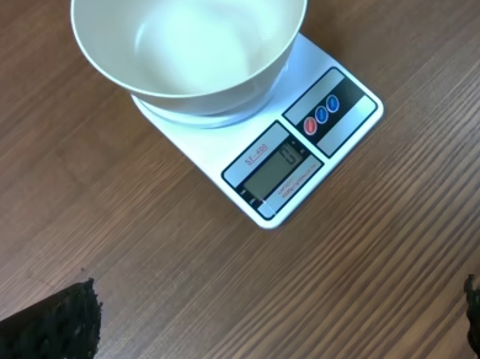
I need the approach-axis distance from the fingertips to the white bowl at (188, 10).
11.8 inches
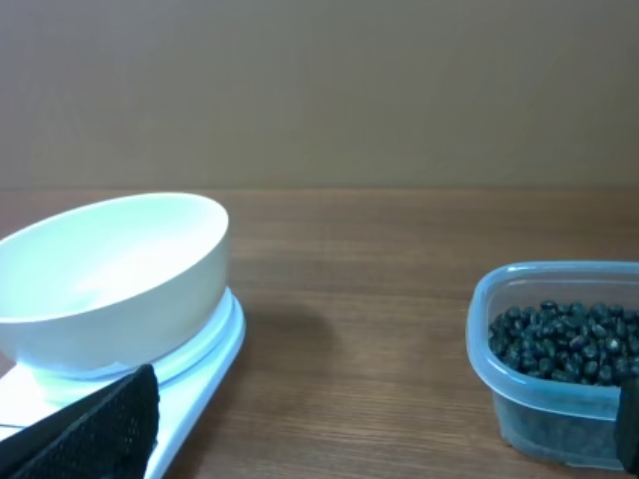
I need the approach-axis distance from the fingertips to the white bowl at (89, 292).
9.9 inches
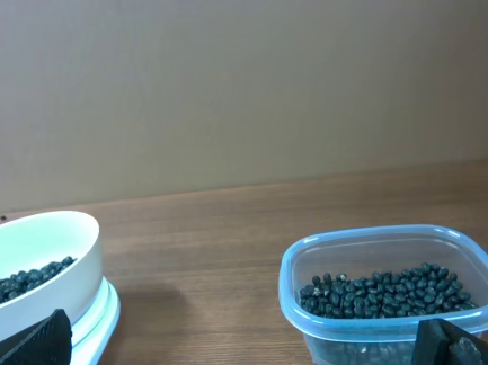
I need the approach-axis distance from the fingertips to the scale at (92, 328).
7.3 inches
